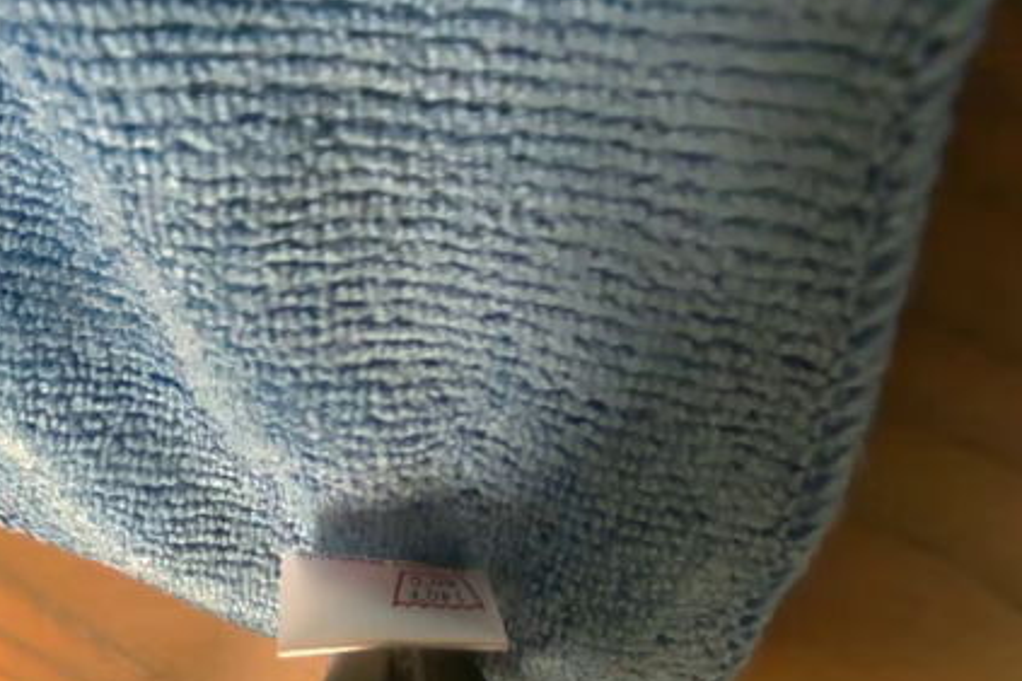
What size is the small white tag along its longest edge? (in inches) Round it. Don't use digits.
One inch.
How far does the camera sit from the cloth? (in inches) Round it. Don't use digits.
Three inches.
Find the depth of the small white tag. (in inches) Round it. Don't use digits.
Three inches.
